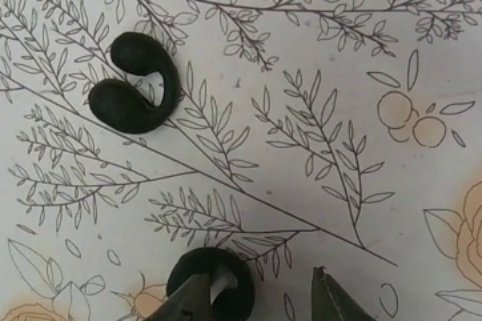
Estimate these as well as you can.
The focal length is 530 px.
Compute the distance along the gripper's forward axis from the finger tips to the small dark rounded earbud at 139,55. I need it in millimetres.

41 mm

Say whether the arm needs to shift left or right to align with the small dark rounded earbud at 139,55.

left

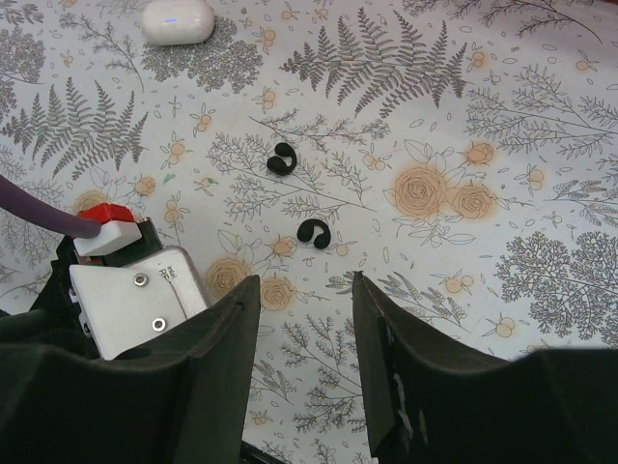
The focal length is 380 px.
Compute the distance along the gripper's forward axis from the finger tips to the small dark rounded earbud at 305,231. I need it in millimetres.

116 mm

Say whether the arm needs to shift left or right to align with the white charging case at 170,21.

left

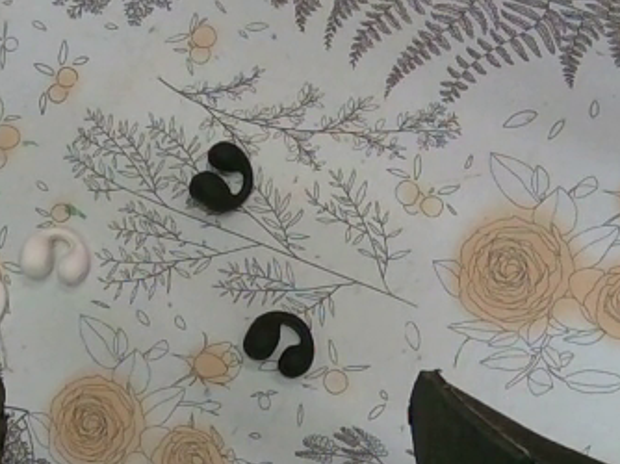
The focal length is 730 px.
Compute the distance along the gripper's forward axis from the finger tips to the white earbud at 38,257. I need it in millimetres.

123 mm

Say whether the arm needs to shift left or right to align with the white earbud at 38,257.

left

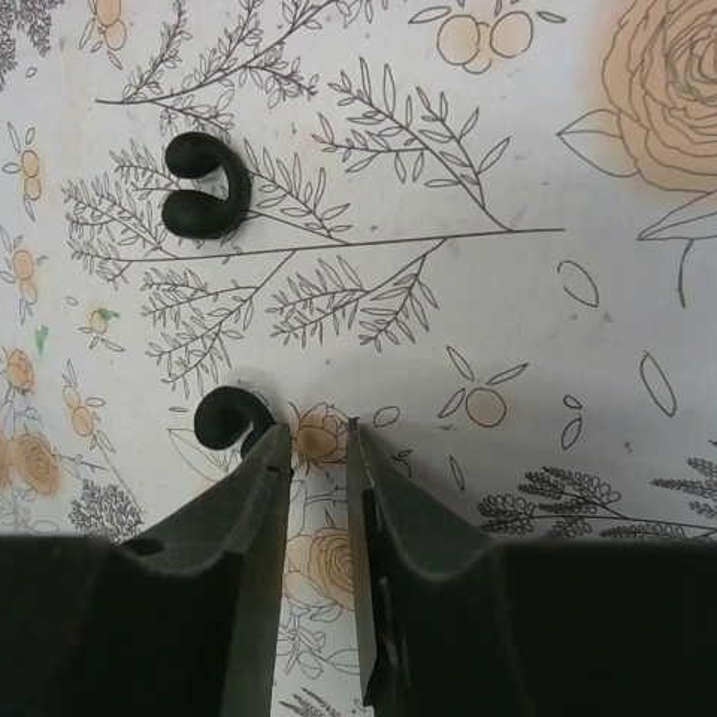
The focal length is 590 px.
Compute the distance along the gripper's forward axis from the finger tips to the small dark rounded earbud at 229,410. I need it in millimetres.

14 mm

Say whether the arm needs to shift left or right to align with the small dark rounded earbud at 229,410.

left

